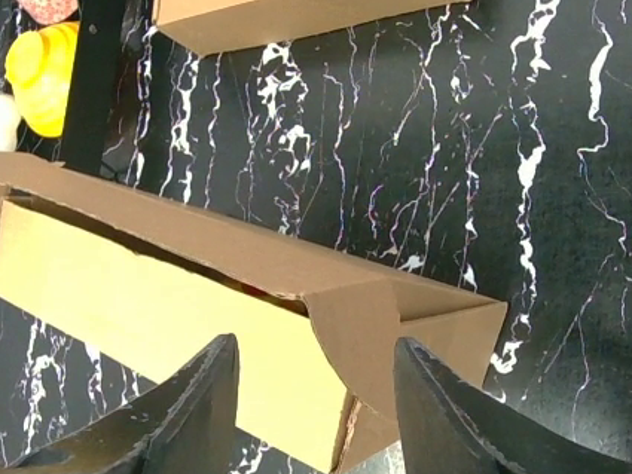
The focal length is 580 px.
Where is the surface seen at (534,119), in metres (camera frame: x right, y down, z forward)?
(0.144, -0.077, 0.384)

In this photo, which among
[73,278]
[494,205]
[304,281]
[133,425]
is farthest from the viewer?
[494,205]

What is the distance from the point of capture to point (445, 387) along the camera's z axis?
0.102 metres

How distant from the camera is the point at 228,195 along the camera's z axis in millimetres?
512

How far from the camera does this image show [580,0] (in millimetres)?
382

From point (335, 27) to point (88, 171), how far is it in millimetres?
270

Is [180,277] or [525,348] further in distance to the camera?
[525,348]

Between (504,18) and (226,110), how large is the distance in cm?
24.6

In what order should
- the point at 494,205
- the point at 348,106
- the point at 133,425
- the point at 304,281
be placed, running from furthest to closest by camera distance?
1. the point at 348,106
2. the point at 494,205
3. the point at 304,281
4. the point at 133,425

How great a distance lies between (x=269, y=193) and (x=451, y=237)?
16.2 centimetres

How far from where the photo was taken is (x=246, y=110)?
517mm

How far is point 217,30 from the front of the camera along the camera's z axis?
499 millimetres

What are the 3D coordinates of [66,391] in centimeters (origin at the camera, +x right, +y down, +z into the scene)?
(-25.3, 15.7, 58.3)

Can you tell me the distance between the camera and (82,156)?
55.6 cm

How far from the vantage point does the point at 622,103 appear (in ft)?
1.176

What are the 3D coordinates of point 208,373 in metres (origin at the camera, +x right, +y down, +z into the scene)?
(-0.021, 0.026, 0.111)

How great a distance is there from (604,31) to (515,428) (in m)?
0.362

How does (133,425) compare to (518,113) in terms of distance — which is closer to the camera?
(133,425)

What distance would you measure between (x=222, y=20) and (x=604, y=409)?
399 mm

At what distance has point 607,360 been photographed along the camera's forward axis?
338mm

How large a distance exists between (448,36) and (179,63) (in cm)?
27.0

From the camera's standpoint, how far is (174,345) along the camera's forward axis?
0.267 m

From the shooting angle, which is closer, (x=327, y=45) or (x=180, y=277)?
(x=180, y=277)
